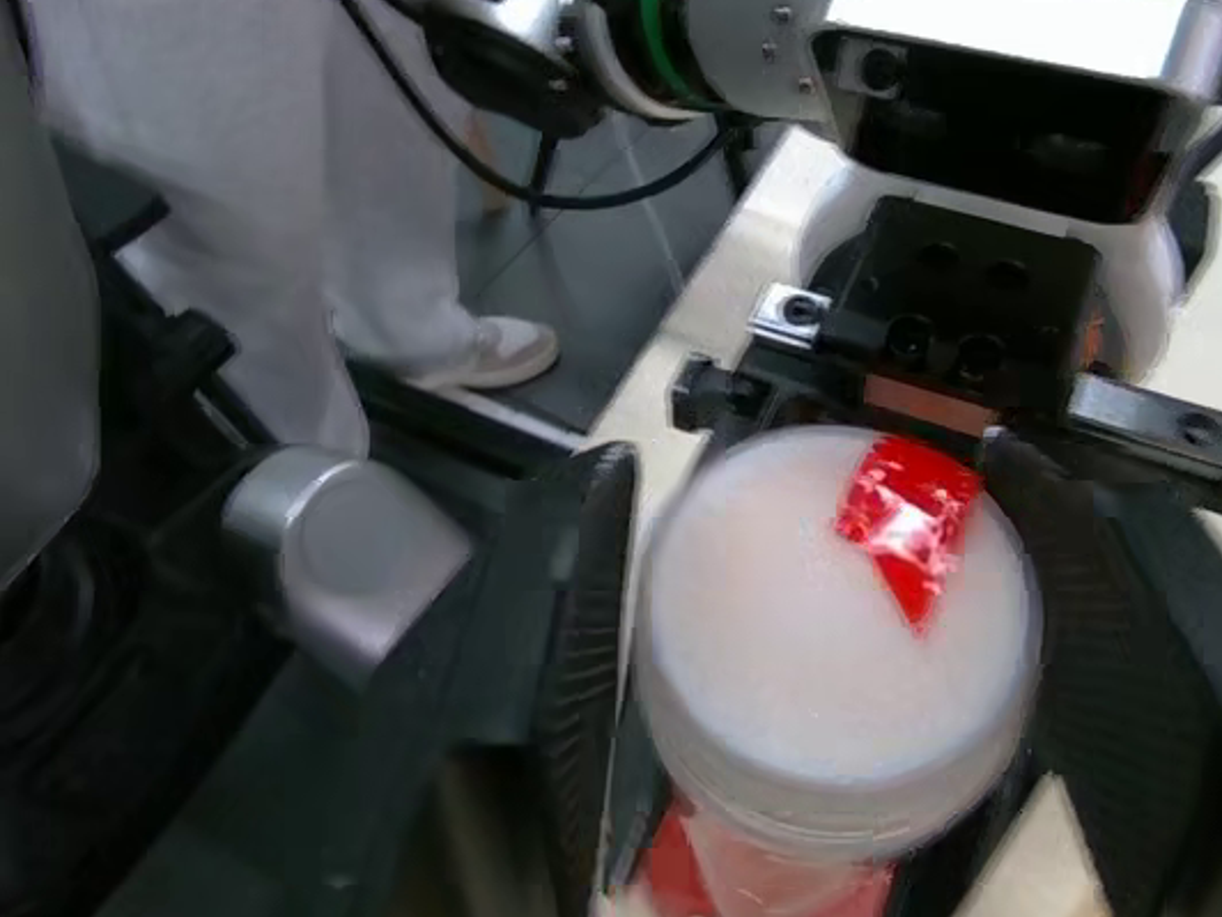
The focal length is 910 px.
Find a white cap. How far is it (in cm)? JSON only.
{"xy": [834, 729], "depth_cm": 8.4}
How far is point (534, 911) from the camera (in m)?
0.066
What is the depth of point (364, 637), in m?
0.407
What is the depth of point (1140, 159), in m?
0.095
